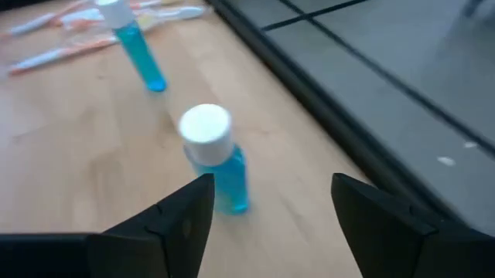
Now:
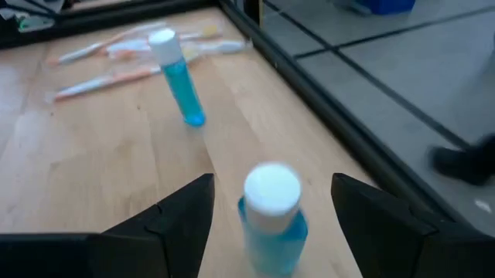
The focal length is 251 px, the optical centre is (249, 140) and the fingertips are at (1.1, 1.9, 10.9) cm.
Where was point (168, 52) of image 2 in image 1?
[119, 14]
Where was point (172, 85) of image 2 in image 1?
[130, 52]
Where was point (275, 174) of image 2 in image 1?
[207, 111]
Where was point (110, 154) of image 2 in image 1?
[74, 123]
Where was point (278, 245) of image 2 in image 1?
[221, 178]
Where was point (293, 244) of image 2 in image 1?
[236, 175]
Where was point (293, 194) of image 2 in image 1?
[222, 125]
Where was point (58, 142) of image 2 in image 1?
[18, 116]
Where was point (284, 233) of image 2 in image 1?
[223, 163]
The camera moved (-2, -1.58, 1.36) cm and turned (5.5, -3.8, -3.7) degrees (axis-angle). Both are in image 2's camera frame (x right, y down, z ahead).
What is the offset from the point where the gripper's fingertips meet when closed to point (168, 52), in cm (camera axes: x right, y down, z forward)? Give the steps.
Same point in image 1: (119, 14)
Lens distortion: small, but the shift is too small to rely on once the turn is undone
Depth by eye ~ 19.7 cm
Right of the camera = (x - centre x) * depth / focal length = (168 - 249) * 19.7 / 251 = -6.4 cm
Down from the camera = (y - centre y) * depth / focal length = (52 - 140) * 19.7 / 251 = -6.9 cm
From the fingertips = (right, down, depth) - fingertips = (-6.4, -6.9, 19.7) - (1.1, 1.9, 10.9) = (-7.5, -8.8, 8.8) cm
Is that point where the fingertips would close? no
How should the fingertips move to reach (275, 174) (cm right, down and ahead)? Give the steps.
Same point in image 1: (207, 111)
Lens distortion: small
Corrected for the turn = (207, 111) rotated by (-5.5, 3.8, 3.7) degrees = (225, 133)
Shift in x = 225 - 275 = -50 px
Pixels from centre = 225 - 249 = -24 px
Depth = (focal length * move right - pixels from centre * move ahead) / shift = (251 * (-2) - (-24) * 1.36) / (-50) = (-502 - (-32.64)) / (-50) = -469.36 / (-50) = 9.4 cm
Right of the camera = (x - centre x) * depth / focal length = (275 - 249) * 9.4 / 251 = 1.0 cm
Down from the camera = (y - centre y) * depth / focal length = (174 - 140) * 9.4 / 251 = 1.3 cm
From the fingertips = (right, down, depth) - fingertips = (1.0, 1.3, 9.4) - (1.1, 1.9, 10.9) = (-0.1, -0.6, -1.5) cm
Is that point where the fingertips would close? maybe
